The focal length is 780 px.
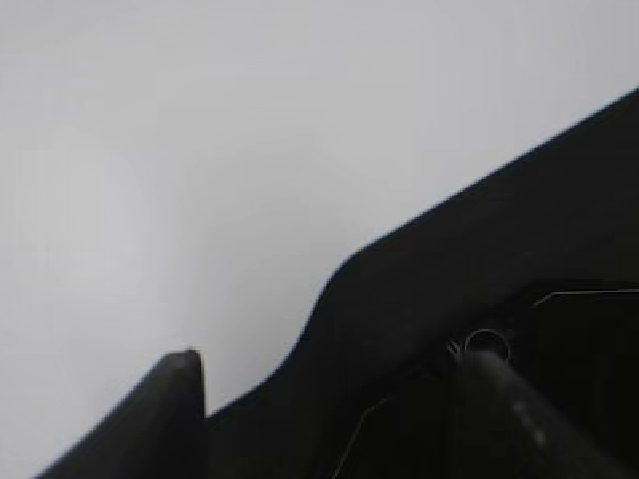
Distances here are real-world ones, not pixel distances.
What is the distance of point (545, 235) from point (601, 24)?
0.718 m

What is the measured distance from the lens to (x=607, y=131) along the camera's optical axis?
1.063 metres

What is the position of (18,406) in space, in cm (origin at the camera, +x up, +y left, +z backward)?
(-5.9, 10.8, -28.5)

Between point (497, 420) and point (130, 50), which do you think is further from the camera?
point (130, 50)

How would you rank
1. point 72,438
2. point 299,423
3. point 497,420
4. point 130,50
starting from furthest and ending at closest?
point 299,423
point 130,50
point 72,438
point 497,420

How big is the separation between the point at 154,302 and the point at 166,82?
0.088m

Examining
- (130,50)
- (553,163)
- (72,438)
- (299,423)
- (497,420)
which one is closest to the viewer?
(497,420)

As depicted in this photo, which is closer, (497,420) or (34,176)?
(497,420)

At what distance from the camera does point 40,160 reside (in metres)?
0.301

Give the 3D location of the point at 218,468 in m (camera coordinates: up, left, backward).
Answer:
(-0.265, 0.118, -0.928)

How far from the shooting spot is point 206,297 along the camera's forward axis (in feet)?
0.976

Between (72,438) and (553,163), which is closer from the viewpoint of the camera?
(72,438)

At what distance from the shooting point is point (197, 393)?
111 mm

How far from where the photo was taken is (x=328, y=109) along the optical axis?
31.5cm

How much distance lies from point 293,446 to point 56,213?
69.1 centimetres

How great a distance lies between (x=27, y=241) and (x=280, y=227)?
95mm

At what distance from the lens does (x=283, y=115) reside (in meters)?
0.313

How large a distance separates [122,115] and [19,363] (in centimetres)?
10.0

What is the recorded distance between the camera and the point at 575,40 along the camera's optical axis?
1.085 ft

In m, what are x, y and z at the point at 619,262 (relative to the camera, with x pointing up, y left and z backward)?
(-0.029, -0.386, -1.029)

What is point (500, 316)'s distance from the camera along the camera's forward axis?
0.980 metres

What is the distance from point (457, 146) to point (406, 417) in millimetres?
628

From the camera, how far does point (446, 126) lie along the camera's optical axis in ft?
1.045
